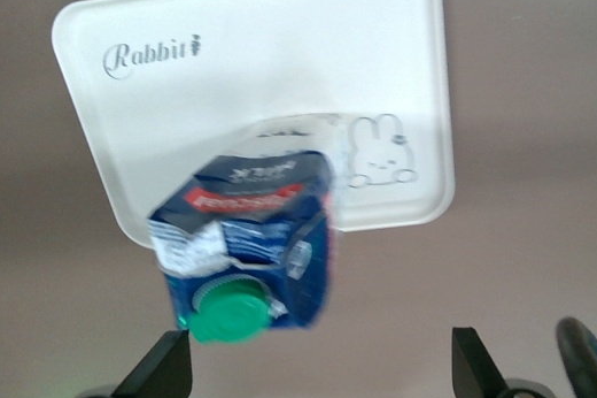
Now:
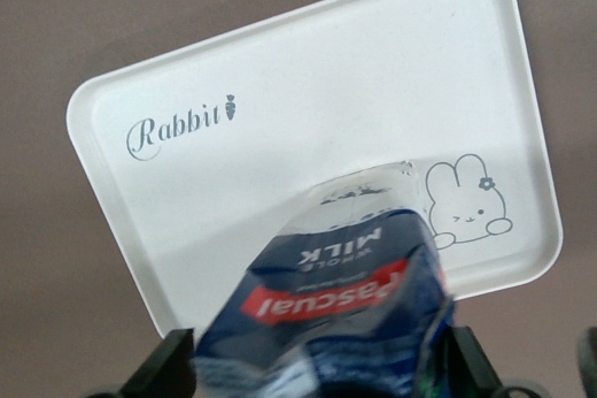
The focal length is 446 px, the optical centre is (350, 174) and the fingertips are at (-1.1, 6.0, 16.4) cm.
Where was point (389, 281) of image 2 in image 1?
[286, 196]
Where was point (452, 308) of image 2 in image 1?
[326, 220]
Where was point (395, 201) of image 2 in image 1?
[310, 144]
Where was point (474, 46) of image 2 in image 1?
[402, 26]
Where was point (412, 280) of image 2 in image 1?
[300, 196]
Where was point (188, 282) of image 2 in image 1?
[147, 186]
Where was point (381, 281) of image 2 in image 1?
[281, 195]
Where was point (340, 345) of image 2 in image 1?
[242, 225]
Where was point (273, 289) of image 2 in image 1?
[208, 190]
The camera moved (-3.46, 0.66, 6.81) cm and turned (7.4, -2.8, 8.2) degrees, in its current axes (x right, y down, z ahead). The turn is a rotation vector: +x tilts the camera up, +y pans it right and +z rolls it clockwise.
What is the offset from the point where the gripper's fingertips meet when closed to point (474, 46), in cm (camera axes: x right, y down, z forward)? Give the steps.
Match in image 1: (402, 26)
Lens distortion: small
Corrected for the turn = (402, 26) rotated by (-7.4, 2.8, -8.2) degrees = (405, 80)
Disparity in x = 405 − 474 = -69 px
Pixels from centre = 405 − 350 = 55 px
Depth = (focal length × move right − pixels from centre × move ahead) / disparity = (446 × (-3.46) − 55 × 6.81) / (-69) = (-1543.16 − 374.55) / (-69) = -1917.71 / (-69) = 27.8 cm
Right of the camera = (x − centre x) × depth / focal length = (474 − 350) × 27.8 / 446 = 7.7 cm
Down from the camera = (y − centre y) × depth / focal length = (46 − 174) × 27.8 / 446 = -8.0 cm
From the fingertips = (right, down, depth) − fingertips = (7.7, -8.0, 27.8) − (-1.1, 6.0, 16.4) = (8.8, -14.0, 11.4) cm
Is that point where the fingertips would close? no
